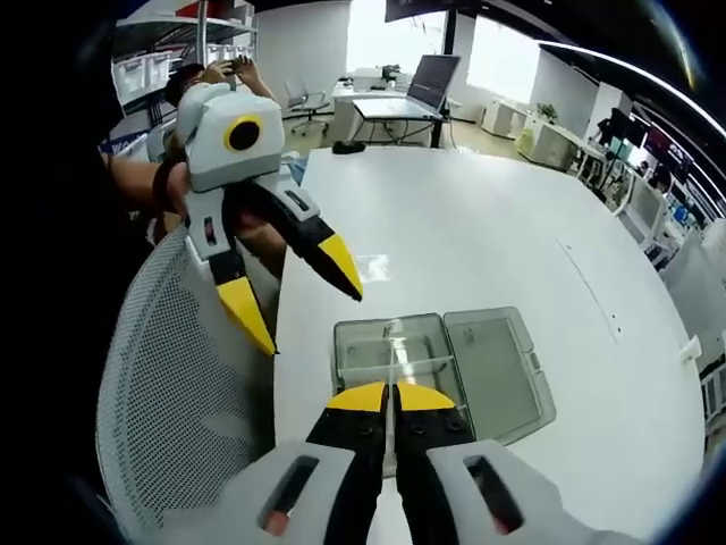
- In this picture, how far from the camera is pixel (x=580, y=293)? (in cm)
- roughly 35.1 centimeters
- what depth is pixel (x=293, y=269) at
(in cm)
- roughly 35.0 centimeters
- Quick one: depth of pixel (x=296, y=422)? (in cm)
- roughly 21.3 centimeters
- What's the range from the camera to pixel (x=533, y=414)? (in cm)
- roughly 19.9 centimeters
